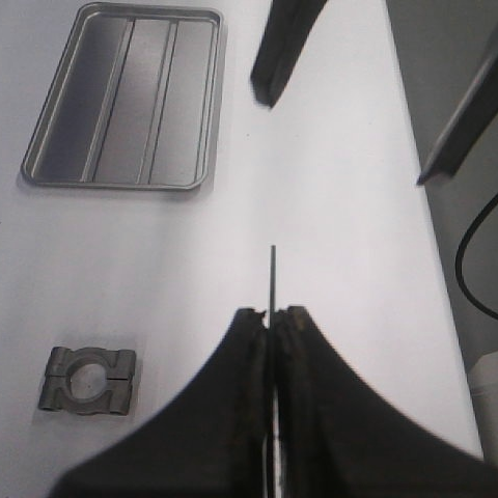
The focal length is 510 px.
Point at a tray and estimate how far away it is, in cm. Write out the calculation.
Pixel: (130, 116)
Edges: (48, 92), (219, 103)
Apparent size = sqrt((219 - 48)^2 + (103 - 92)^2) = 171 px
Physical size: about 15.2 cm
Distance from the camera = focal length * physical size / apparent size = 510 * 15.2 / 171 = 45.3 cm
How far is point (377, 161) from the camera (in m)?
0.441
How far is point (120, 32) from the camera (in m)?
0.519
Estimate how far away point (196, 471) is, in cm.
5.6
